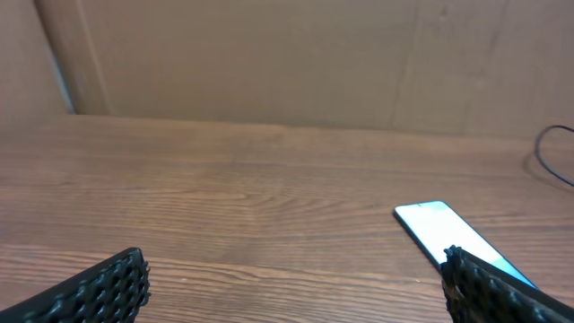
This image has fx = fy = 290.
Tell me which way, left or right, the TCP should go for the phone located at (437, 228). right
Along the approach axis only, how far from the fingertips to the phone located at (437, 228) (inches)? 7.9
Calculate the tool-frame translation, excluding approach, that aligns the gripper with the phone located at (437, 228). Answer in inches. right 6.9, then down 5.8
